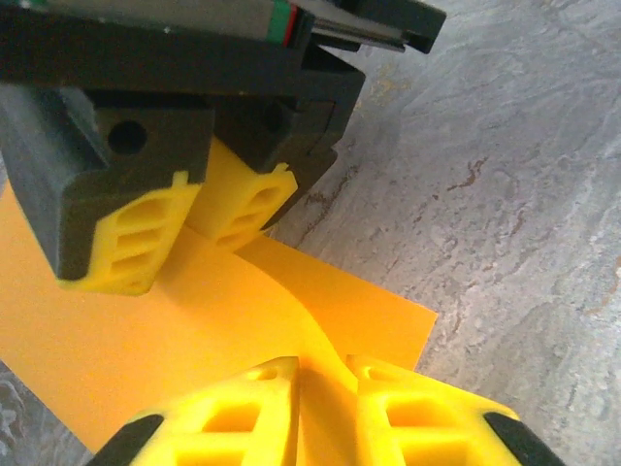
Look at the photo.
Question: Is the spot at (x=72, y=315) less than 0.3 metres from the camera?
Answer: Yes.

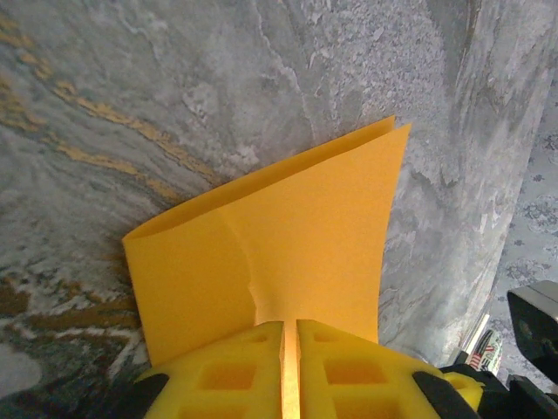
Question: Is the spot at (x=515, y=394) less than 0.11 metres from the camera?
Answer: No.

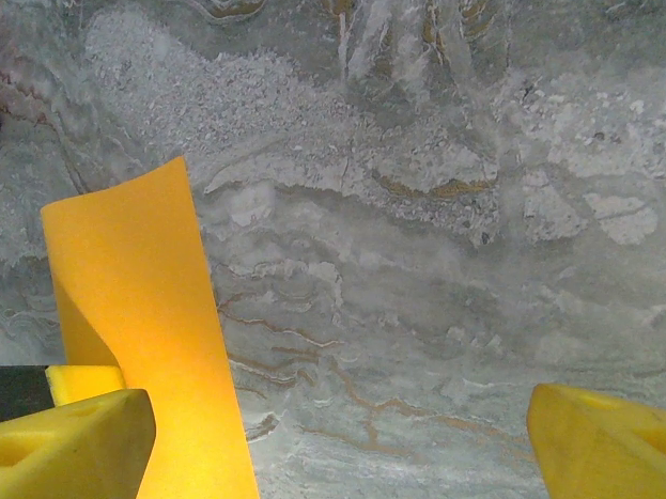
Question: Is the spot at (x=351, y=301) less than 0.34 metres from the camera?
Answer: Yes.

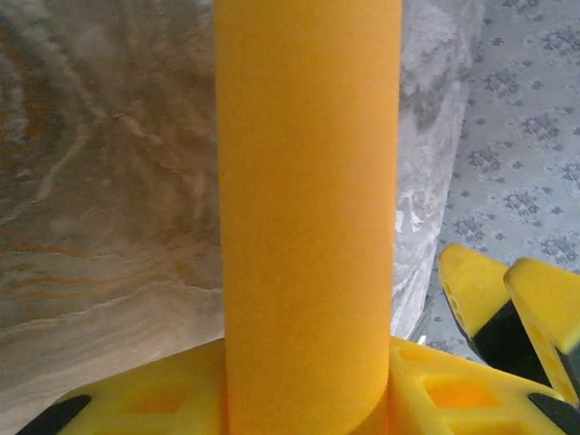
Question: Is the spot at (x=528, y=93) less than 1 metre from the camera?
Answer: Yes.

